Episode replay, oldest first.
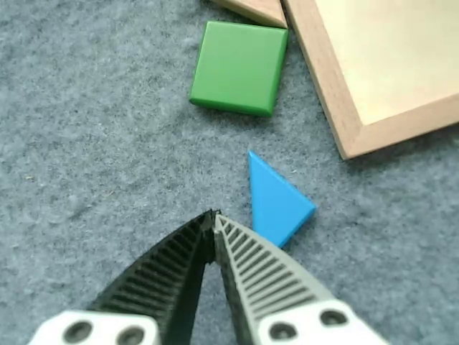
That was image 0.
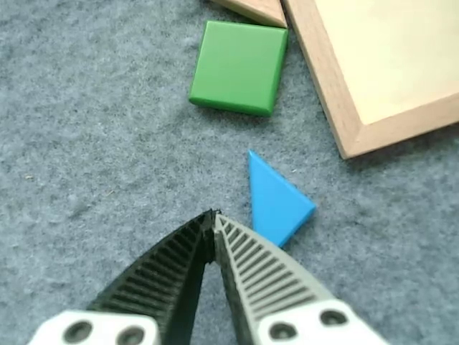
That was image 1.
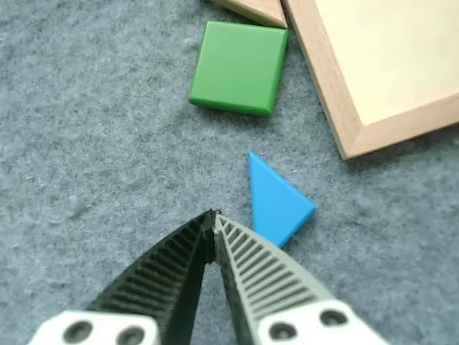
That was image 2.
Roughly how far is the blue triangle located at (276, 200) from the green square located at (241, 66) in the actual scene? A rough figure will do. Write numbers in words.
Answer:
fifty-six millimetres
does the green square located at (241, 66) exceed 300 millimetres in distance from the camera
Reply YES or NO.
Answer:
NO
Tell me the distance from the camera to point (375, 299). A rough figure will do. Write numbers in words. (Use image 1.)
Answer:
one hundred twenty-six millimetres
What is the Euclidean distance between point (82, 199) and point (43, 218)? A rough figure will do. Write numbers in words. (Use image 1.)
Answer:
twenty-one millimetres
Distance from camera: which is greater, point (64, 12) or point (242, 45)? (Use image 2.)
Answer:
point (64, 12)
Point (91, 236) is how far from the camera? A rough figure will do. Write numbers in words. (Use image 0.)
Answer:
one hundred forty-eight millimetres
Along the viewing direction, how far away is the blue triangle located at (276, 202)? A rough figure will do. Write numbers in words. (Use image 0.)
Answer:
one hundred twenty-six millimetres
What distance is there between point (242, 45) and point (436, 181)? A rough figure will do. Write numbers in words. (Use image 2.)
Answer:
ninety-three millimetres
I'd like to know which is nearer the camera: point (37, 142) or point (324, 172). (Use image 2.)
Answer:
point (324, 172)
